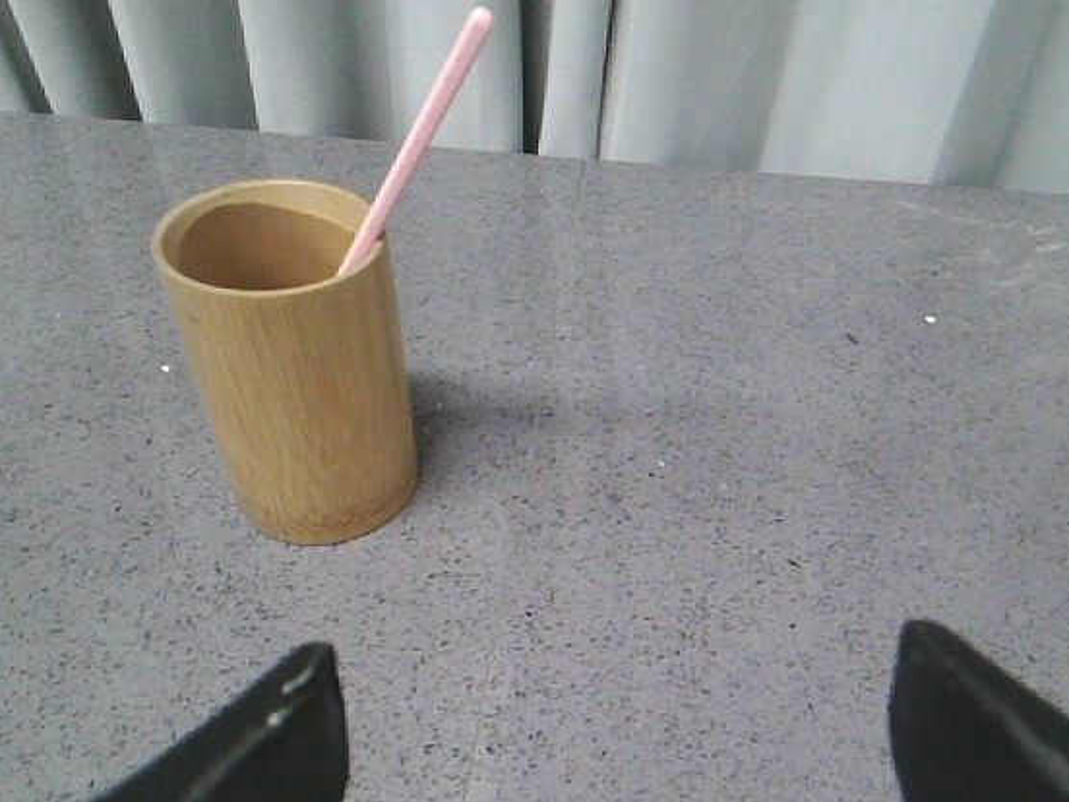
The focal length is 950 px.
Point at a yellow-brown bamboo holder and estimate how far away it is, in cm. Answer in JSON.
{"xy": [293, 343], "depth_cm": 33.0}
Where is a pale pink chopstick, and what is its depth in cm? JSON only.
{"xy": [434, 111], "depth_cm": 31.1}
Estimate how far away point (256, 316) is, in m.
0.320
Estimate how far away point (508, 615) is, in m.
0.386
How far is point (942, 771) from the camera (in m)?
0.099
